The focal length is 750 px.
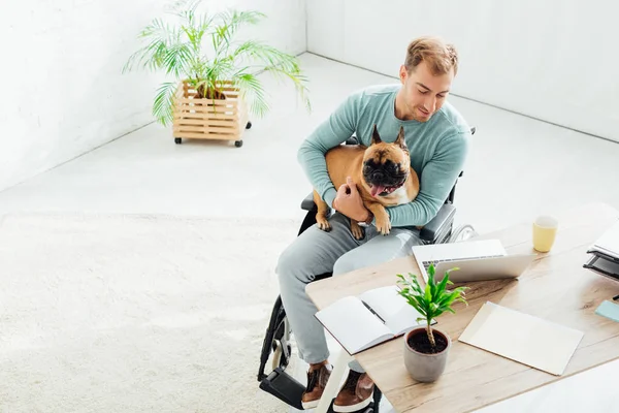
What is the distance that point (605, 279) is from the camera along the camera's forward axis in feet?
6.39

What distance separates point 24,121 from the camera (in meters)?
3.72

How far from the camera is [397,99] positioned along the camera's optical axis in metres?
2.33

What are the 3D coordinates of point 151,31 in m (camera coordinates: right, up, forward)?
(-0.88, 0.97, 4.14)

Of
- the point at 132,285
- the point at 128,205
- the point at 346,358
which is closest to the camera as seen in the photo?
the point at 346,358

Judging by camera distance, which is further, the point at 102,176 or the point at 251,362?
the point at 102,176

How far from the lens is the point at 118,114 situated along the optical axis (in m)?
4.22

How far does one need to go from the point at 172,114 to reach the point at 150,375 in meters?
1.86

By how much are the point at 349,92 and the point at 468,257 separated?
117 inches

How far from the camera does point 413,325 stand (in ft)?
5.82

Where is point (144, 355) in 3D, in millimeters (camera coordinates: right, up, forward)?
(-585, -530, 2660)

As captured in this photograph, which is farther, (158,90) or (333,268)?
(158,90)

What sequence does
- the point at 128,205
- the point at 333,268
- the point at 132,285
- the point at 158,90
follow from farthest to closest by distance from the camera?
the point at 158,90, the point at 128,205, the point at 132,285, the point at 333,268

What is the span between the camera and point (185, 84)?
13.6 ft

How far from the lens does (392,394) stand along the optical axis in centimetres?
161

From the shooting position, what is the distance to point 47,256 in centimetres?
319

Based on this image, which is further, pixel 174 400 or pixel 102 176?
pixel 102 176

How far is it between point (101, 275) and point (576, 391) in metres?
1.87

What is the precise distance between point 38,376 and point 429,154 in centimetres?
153

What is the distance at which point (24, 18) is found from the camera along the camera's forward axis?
3557mm

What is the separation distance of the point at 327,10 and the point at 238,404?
347 cm

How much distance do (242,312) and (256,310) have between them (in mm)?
52

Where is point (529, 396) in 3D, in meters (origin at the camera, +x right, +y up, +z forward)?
(0.72, -0.62, 2.45)
